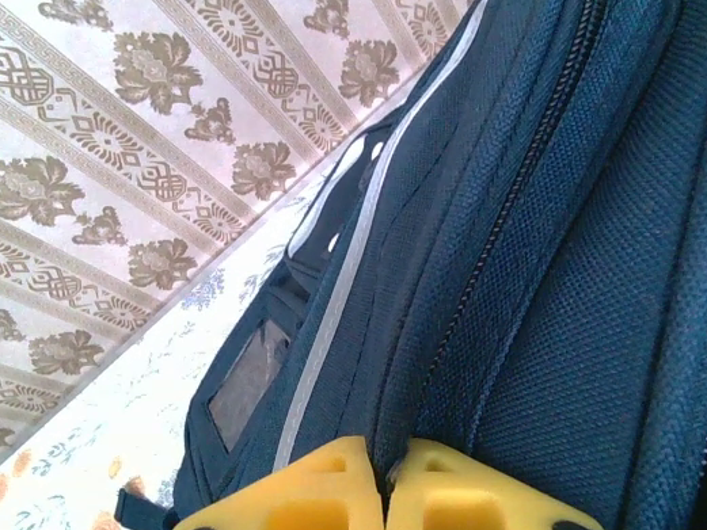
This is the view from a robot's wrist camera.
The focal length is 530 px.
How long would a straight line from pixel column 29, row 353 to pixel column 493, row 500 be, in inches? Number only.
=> 22.9
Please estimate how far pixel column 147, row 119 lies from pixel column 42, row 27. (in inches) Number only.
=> 3.8
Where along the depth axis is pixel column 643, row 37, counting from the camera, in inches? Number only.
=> 3.2
